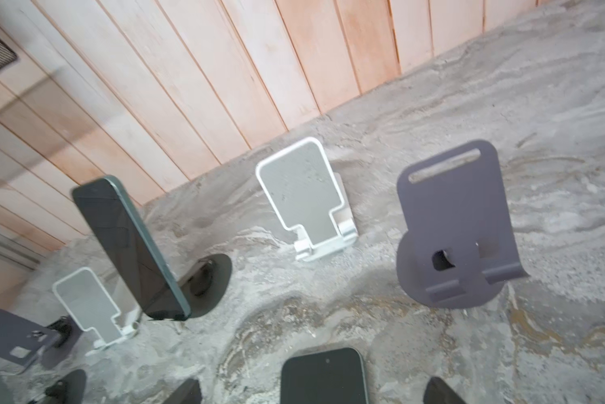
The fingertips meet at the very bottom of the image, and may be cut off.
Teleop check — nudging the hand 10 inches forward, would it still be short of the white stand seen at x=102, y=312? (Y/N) N.
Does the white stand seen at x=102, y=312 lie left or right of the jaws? Left.
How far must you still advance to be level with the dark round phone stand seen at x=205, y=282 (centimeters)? 21.6 centimeters.
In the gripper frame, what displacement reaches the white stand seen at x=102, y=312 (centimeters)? Left: 25.8 centimeters, down: 14.5 centimeters, forward: 20.6 centimeters.
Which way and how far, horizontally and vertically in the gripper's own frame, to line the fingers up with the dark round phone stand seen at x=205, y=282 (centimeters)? Left: 12.7 centimeters, down: 10.9 centimeters.
